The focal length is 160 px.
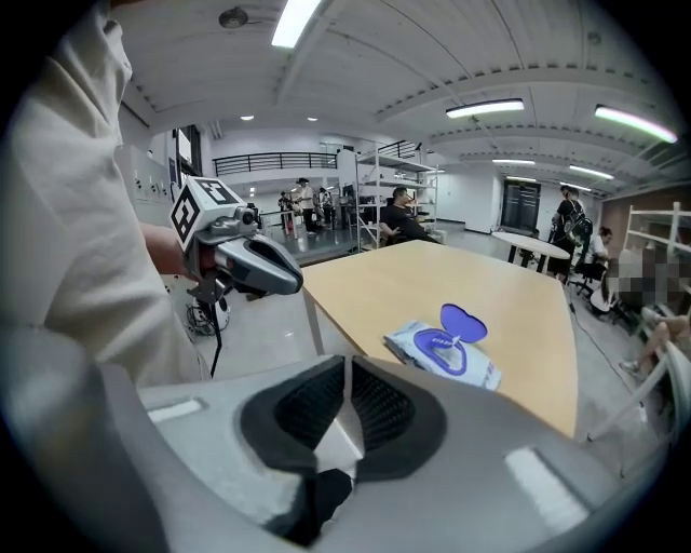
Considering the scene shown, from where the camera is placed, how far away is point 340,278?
0.673 meters

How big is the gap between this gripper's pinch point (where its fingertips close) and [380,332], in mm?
301

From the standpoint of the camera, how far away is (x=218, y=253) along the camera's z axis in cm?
16.3

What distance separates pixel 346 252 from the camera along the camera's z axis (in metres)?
3.234

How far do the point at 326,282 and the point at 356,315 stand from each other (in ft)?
0.808

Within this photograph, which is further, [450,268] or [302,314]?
[302,314]

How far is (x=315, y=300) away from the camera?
1.791ft

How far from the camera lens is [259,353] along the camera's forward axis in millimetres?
1237

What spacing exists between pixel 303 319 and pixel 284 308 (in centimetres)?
34.6

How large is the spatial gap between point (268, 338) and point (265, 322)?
275 mm

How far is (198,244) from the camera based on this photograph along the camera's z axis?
0.484 feet

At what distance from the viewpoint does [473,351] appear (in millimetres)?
246

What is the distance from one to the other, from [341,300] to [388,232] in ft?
6.183

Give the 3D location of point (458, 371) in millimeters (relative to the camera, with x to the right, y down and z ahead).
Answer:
(189, 159, 221)

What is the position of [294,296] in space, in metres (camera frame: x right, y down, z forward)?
(-0.694, 0.257, 2.091)

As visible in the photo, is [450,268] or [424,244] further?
[424,244]

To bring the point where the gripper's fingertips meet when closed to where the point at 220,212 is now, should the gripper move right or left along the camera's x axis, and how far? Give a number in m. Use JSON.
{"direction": "left", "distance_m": 0.147}

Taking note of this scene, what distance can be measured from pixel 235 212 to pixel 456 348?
42.0 centimetres

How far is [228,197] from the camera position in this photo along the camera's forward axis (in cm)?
18.3

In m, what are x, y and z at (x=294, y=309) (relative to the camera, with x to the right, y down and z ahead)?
(-0.609, 0.376, 1.825)

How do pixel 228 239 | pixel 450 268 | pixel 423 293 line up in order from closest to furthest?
pixel 228 239 → pixel 423 293 → pixel 450 268

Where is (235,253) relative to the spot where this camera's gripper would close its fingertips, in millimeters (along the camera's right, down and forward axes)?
(-120, -81, 59)

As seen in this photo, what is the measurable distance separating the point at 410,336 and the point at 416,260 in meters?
0.590

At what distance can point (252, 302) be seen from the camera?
1969 mm

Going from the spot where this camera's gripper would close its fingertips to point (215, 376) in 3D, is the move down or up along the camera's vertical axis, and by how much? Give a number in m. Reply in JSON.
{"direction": "down", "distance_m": 0.747}

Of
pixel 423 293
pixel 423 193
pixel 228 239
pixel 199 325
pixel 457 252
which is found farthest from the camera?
pixel 423 193

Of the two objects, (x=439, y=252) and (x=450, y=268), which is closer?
(x=450, y=268)
